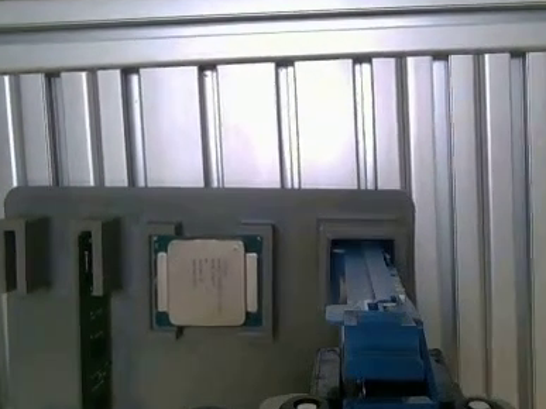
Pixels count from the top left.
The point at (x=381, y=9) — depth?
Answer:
274 mm
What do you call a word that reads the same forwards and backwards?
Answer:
A palindrome
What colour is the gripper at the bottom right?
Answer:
Blue
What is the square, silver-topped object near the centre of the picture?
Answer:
A computer processor (CPU)
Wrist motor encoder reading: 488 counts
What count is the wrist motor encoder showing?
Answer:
The wrist motor encoder is showing 488 counts.
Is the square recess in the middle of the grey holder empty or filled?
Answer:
Filled
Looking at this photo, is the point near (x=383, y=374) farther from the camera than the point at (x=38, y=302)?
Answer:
No
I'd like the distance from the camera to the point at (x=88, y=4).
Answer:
288 mm
